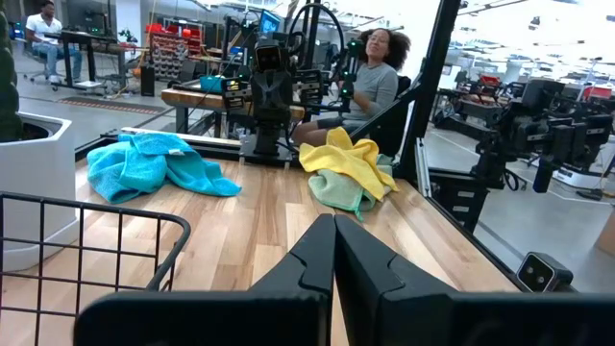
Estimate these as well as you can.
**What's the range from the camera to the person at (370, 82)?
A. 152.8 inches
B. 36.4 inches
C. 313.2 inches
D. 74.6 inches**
D

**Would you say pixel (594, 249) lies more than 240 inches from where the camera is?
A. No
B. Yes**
A

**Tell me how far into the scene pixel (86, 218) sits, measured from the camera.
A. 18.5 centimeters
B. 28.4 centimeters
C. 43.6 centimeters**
C

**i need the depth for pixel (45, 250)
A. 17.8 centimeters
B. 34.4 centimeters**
B

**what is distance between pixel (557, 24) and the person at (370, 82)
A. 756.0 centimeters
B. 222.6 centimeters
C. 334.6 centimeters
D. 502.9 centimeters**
C

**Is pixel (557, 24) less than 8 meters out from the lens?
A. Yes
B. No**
A

